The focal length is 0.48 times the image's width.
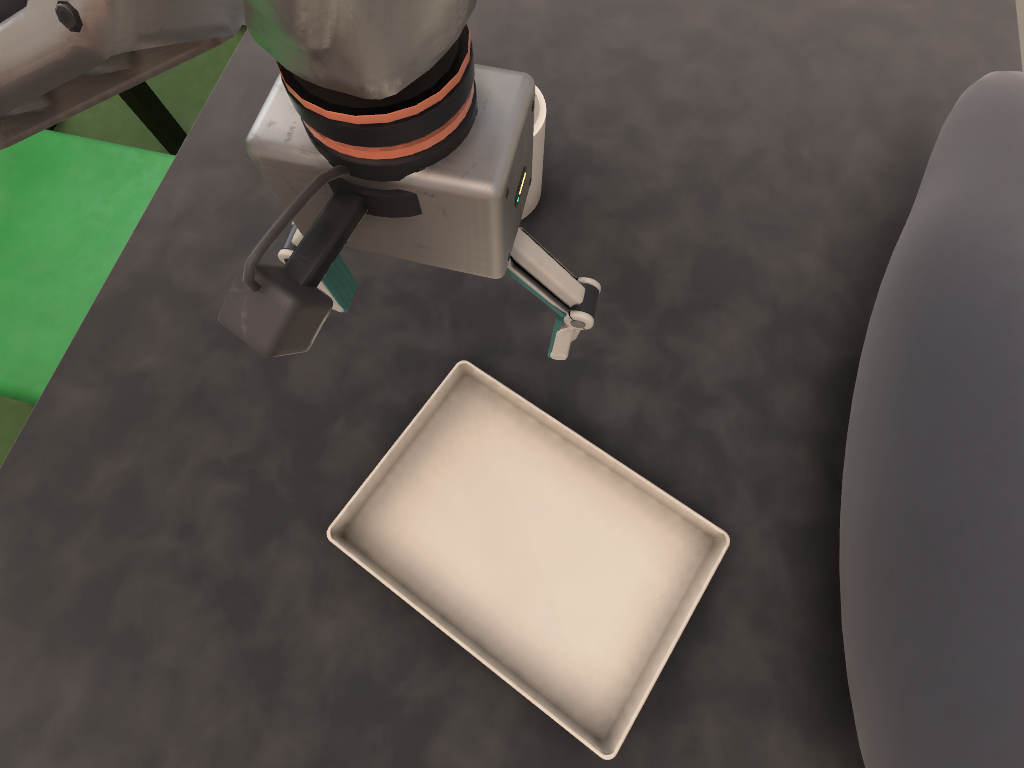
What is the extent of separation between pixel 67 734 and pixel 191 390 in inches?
10.78

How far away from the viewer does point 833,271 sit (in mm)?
500

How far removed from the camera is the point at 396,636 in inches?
15.75

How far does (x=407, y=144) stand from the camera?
168mm

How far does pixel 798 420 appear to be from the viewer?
45.2cm

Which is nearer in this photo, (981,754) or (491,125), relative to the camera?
(491,125)

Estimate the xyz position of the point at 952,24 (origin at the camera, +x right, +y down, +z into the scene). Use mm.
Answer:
(525, -428, 605)

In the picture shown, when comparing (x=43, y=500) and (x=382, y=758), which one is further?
(x=43, y=500)

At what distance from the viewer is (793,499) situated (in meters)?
0.430

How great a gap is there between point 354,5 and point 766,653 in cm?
46.7

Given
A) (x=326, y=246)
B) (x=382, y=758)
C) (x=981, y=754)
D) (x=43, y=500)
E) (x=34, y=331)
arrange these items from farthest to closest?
(x=34, y=331) > (x=43, y=500) > (x=382, y=758) > (x=981, y=754) > (x=326, y=246)

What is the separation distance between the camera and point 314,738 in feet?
1.242

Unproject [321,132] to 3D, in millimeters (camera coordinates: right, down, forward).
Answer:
(-62, -82, 165)

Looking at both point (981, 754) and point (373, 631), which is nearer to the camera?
point (981, 754)

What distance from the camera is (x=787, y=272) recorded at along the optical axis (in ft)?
1.641

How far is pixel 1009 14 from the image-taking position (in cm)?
60.9

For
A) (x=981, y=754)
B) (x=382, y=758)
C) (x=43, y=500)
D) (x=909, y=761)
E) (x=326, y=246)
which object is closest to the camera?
(x=326, y=246)

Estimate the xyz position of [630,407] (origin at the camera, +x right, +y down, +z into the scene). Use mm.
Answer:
(107, 21, 458)

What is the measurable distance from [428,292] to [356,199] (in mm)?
314

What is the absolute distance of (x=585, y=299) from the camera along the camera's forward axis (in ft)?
0.926

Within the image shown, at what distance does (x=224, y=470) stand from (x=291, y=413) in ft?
0.239

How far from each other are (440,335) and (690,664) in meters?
0.345

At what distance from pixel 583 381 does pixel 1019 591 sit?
0.995 ft
